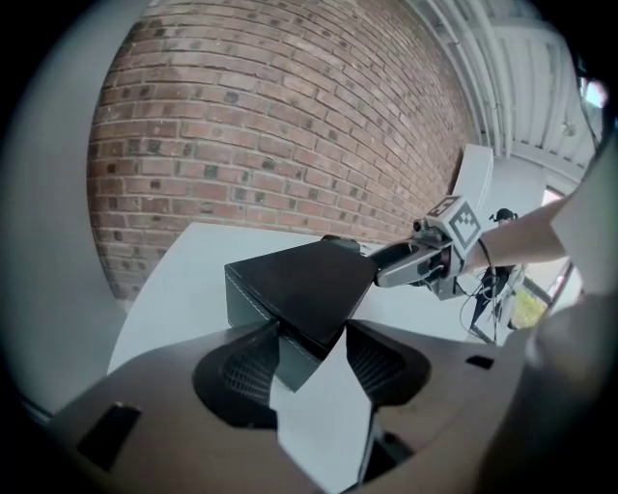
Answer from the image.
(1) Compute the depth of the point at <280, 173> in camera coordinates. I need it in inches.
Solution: Its depth is about 18.0 in.
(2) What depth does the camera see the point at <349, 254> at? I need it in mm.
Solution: I'd say 188 mm.
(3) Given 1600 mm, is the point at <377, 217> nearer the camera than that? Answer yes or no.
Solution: Yes
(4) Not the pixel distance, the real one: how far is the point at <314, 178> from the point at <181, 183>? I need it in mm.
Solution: They're about 453 mm apart.
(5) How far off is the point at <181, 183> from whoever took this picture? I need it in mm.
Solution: The depth is 335 mm.
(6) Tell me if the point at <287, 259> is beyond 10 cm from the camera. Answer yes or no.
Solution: Yes
